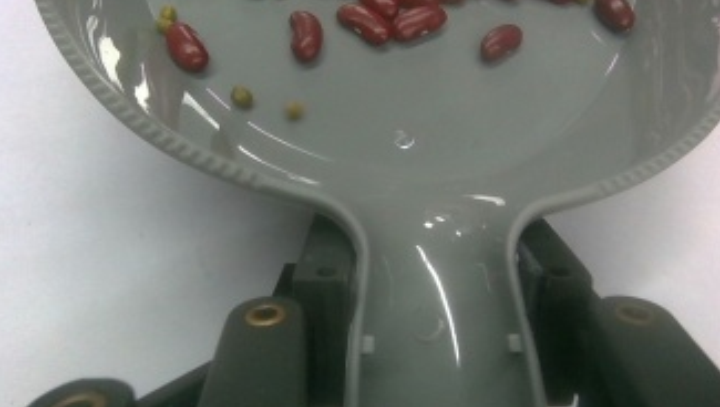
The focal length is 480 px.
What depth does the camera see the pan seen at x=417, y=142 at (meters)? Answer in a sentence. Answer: Looking through the camera, the pan seen at x=417, y=142 is about 0.131m away.
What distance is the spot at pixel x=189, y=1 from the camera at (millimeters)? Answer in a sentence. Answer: The spot at pixel x=189, y=1 sits 147mm from the camera.
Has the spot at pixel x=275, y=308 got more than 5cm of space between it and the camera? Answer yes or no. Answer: Yes
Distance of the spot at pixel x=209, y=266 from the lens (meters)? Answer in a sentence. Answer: The depth of the spot at pixel x=209, y=266 is 0.134m.
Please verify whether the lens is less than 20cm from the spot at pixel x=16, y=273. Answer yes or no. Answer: Yes
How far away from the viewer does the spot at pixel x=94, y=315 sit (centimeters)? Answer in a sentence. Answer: Seen from the camera, the spot at pixel x=94, y=315 lies at a depth of 12.5cm.
